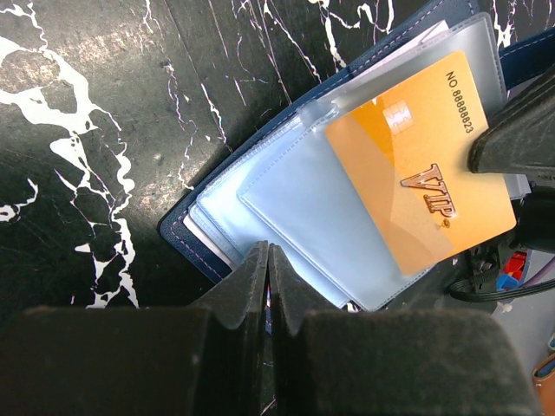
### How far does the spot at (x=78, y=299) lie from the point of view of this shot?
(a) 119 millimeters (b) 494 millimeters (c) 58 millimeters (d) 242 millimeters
a

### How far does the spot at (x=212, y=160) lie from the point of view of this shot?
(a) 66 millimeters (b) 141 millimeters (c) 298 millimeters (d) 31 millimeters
b

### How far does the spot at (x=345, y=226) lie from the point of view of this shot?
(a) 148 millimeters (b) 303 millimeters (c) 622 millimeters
a

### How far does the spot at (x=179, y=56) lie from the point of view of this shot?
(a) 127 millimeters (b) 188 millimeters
a

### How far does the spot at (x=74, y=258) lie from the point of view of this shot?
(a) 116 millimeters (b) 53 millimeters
a

